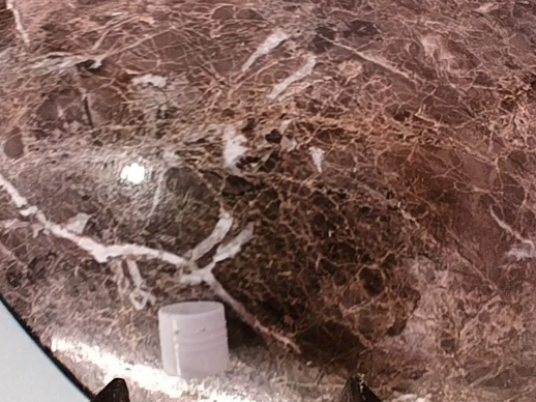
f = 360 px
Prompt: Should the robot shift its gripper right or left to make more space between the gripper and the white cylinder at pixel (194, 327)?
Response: right

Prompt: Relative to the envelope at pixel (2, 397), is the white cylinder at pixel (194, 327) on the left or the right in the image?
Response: right

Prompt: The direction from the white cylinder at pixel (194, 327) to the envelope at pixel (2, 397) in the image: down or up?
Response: down

